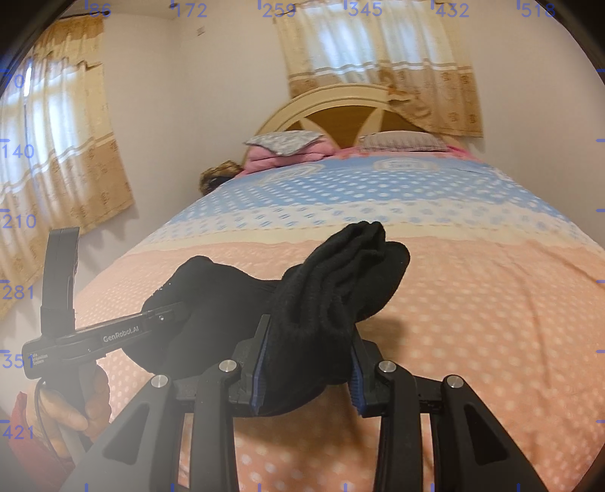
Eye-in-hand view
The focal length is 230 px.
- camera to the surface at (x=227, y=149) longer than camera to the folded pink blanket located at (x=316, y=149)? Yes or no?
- yes
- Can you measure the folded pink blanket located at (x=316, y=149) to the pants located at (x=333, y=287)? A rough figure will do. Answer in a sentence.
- A straight line from the folded pink blanket located at (x=316, y=149) to the pants located at (x=333, y=287) would be 1.5 meters long.
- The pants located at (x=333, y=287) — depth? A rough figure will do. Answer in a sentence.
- The pants located at (x=333, y=287) are at a depth of 0.1 meters.
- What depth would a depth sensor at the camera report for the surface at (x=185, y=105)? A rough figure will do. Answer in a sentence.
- In camera coordinates, the surface at (x=185, y=105) has a depth of 1.7 meters.
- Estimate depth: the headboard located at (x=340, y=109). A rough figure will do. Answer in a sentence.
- The estimated depth of the headboard located at (x=340, y=109) from the camera is 1.5 meters.
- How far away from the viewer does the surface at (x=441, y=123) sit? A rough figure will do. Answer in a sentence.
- The estimated depth of the surface at (x=441, y=123) from the camera is 1.3 meters.
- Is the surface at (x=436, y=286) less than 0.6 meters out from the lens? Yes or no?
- yes
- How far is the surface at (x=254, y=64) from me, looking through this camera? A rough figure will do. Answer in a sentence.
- By my estimate, the surface at (x=254, y=64) is 1.4 meters from the camera.
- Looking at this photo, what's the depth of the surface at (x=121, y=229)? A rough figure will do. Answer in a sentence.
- In camera coordinates, the surface at (x=121, y=229) has a depth of 1.3 meters.
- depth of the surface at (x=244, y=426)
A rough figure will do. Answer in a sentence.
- The surface at (x=244, y=426) has a depth from the camera of 0.2 meters.
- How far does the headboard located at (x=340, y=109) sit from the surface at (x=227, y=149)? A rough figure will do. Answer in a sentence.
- The actual distance between the surface at (x=227, y=149) and the headboard located at (x=340, y=109) is close to 1.1 meters.
